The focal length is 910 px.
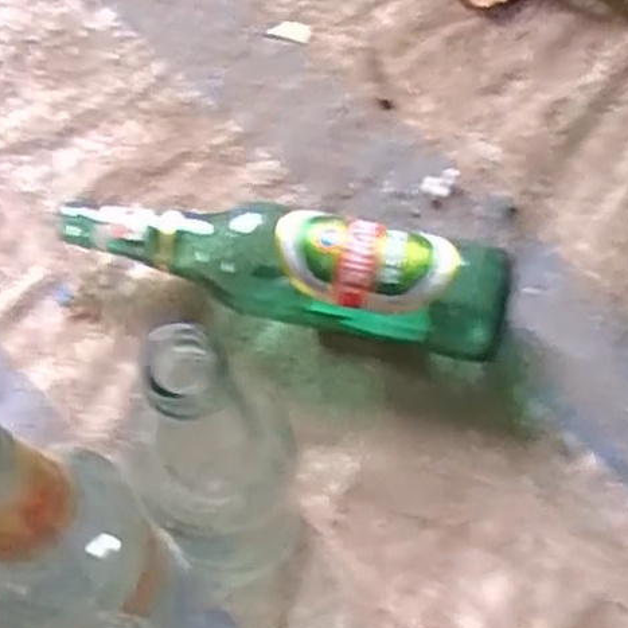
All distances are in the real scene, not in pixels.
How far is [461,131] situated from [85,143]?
25.5cm

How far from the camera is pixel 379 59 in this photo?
0.647m

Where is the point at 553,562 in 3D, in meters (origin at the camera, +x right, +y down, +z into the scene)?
(0.130, 0.134, 0.505)

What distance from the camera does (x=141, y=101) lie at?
0.627 meters

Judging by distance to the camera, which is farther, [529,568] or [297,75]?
[297,75]

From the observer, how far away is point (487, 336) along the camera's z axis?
53.0 cm

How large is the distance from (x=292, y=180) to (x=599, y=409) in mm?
238

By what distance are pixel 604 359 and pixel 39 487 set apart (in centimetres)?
37.3

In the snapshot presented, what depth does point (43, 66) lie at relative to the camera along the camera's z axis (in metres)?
0.645

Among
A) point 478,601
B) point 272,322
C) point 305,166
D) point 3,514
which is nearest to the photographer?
point 3,514

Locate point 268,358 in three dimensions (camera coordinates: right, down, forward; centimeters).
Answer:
(-2.8, 2.6, 55.1)

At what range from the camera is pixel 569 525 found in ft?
1.685

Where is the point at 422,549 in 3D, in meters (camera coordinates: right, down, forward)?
(0.060, 0.129, 0.510)

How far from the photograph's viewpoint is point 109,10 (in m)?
0.670

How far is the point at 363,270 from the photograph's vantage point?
50.5 cm

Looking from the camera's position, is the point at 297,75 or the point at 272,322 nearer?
the point at 272,322

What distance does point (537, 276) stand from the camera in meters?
0.579

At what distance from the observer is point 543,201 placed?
60.2 centimetres

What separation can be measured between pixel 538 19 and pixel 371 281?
291mm

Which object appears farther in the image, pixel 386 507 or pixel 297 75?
pixel 297 75

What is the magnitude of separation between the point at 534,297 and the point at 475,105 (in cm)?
14.7

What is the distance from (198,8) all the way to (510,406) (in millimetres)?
371

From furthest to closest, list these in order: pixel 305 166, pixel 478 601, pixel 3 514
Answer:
pixel 305 166 → pixel 478 601 → pixel 3 514
